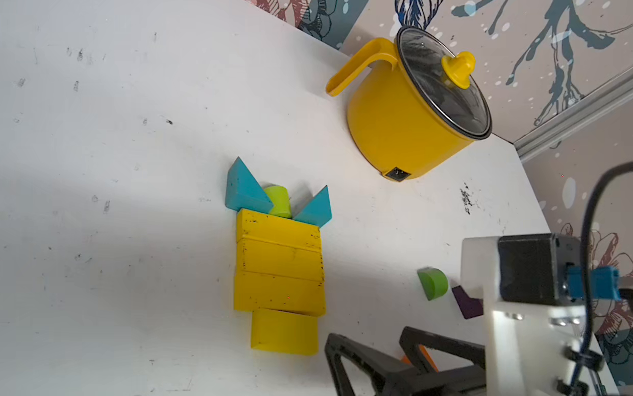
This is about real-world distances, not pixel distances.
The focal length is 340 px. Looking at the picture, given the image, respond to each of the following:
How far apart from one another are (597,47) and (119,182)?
869mm

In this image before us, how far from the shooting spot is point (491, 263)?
0.582ft

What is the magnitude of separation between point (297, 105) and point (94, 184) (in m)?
0.278

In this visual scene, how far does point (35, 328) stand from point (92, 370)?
45 millimetres

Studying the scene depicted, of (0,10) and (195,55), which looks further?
(195,55)

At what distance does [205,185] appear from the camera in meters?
0.336

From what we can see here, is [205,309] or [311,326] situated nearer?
[205,309]

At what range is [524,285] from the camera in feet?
0.552

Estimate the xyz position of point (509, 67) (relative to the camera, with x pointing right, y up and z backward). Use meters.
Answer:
(0.385, 0.244, -0.739)

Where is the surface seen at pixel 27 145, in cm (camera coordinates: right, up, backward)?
(-22.9, 3.9, -25.9)

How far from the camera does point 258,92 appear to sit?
444mm

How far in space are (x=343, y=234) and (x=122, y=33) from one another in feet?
1.049

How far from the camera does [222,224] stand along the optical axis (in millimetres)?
326

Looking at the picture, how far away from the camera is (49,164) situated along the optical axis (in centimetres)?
26.2

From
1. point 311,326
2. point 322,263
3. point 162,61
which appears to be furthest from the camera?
point 162,61

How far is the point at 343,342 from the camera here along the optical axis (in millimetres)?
221

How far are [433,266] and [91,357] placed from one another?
16.19 inches

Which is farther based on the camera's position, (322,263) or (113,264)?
(322,263)

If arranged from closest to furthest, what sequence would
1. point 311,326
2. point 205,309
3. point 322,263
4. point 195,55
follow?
point 205,309
point 311,326
point 322,263
point 195,55

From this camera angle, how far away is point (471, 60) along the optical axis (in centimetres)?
45.0

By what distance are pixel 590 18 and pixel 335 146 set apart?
0.550 metres

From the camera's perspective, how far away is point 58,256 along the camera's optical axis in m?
0.236

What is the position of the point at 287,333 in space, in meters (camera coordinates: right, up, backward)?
(-0.027, -0.112, -0.295)
